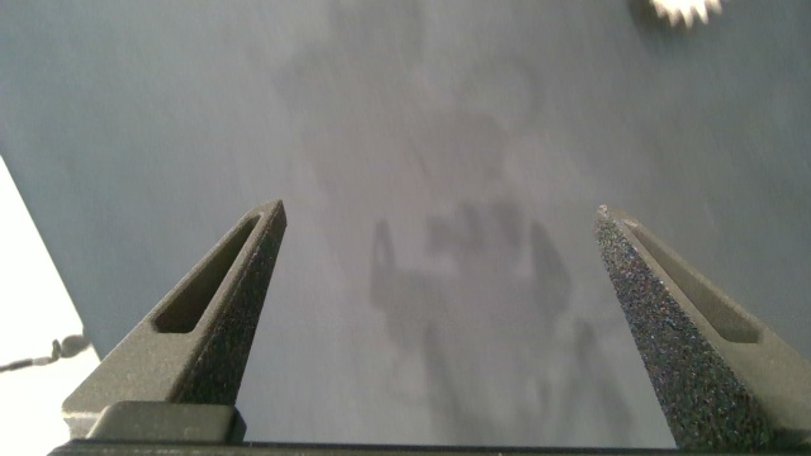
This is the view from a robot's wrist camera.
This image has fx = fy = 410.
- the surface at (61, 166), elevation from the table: 0 millimetres
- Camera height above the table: 277 millimetres
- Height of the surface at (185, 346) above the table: 212 millimetres
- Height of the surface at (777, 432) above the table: 209 millimetres
